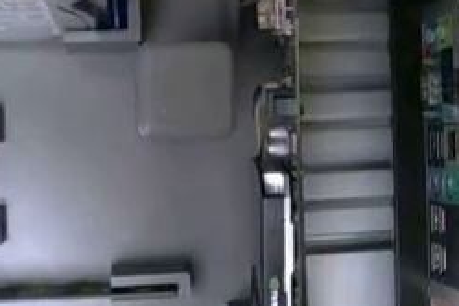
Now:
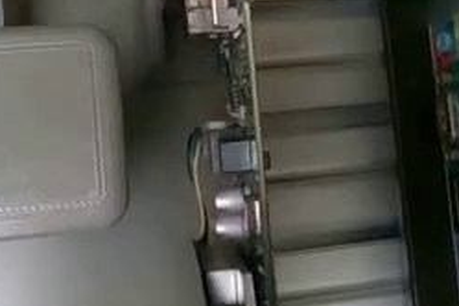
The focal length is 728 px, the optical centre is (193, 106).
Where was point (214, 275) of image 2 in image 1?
[267, 176]
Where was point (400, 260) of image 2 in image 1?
[389, 184]
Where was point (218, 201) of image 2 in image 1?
[271, 133]
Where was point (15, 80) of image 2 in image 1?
[189, 69]
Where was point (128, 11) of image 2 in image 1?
[214, 2]
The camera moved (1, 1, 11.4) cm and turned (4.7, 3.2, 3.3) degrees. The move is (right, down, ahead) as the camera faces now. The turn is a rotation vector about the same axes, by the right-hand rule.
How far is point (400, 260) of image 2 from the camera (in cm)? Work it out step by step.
Same point in image 1: (389, 184)
Lens distortion: small
With the camera's turn undone = (389, 184) rotated by (-4.7, -3.2, -3.3) degrees = (354, 233)
Shift in x = 354 - 400 = -46 px
Pixels from centre = 354 - 193 = 161 px
Depth = (focal length * move right - pixels from centre * move ahead) / shift = (728 * 1 - 161 * 11.4) / (-46) = (728 - 1835.4) / (-46) = -1107.4 / (-46) = 24.1 cm
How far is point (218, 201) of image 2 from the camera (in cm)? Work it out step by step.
Same point in image 1: (271, 133)
Lens distortion: small
With the camera's turn undone = (271, 133) rotated by (-4.7, -3.2, -3.3) degrees = (234, 189)
Shift in x = 234 - 218 = 16 px
Pixels from centre = 234 - 193 = 41 px
Depth = (focal length * move right - pixels from centre * move ahead) / shift = (728 * 1 - 41 * 11.4) / 16 = (728 - 467.4) / 16 = 260.6 / 16 = 16.3 cm
